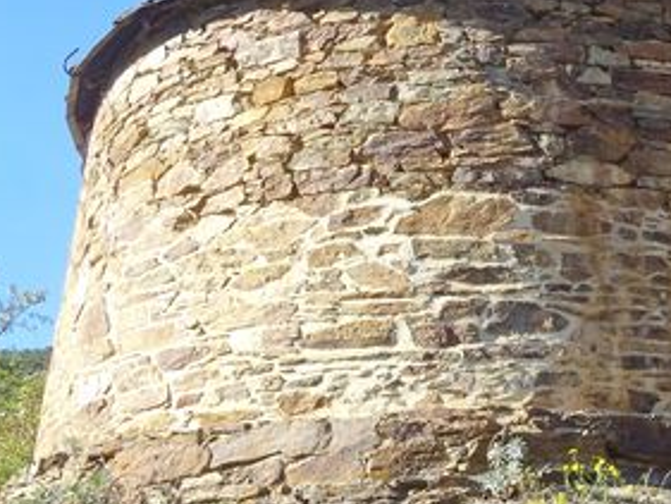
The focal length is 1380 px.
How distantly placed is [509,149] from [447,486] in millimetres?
1754

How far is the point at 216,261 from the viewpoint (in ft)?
24.4

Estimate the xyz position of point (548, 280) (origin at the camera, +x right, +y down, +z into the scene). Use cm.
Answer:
(105, 15, 680)

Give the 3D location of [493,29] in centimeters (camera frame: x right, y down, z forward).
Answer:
(84, -120, 733)

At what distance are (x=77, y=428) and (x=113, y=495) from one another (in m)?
1.18

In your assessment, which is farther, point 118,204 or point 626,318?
point 118,204

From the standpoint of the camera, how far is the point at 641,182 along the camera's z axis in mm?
7049

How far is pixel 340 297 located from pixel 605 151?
5.15 feet

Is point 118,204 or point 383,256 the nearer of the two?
point 383,256

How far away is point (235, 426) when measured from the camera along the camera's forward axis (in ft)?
22.9

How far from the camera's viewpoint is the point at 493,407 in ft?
21.7

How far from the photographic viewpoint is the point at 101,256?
8.32 metres

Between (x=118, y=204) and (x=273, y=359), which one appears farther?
(x=118, y=204)

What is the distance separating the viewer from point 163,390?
7.39 metres

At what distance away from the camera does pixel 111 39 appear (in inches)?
344

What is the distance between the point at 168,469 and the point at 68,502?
2.85ft

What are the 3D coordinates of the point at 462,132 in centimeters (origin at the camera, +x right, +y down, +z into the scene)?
(66, -62, 713)

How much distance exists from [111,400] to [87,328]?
681 mm

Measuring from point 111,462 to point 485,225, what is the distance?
232cm

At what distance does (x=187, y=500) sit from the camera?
7.00m

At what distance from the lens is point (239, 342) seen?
282 inches
